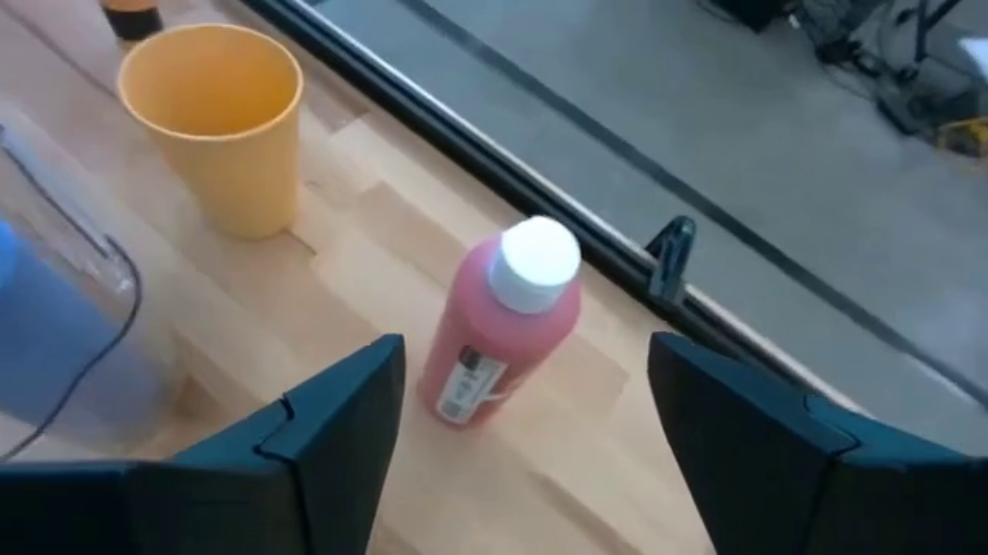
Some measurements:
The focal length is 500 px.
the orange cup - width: 0.081 m
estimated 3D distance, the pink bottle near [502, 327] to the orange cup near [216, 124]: 0.229 m
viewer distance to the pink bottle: 0.177 m
